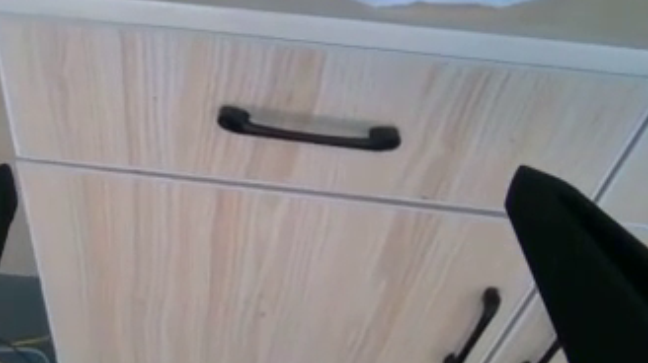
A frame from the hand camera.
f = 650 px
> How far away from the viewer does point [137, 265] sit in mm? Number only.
560
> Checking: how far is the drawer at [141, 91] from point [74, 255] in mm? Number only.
196
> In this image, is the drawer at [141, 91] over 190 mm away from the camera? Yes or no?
Yes.
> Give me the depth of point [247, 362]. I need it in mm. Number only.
664
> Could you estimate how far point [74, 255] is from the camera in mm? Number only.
550
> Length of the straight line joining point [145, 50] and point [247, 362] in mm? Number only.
371
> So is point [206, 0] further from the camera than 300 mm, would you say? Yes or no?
Yes.
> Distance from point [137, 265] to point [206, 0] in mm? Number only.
261
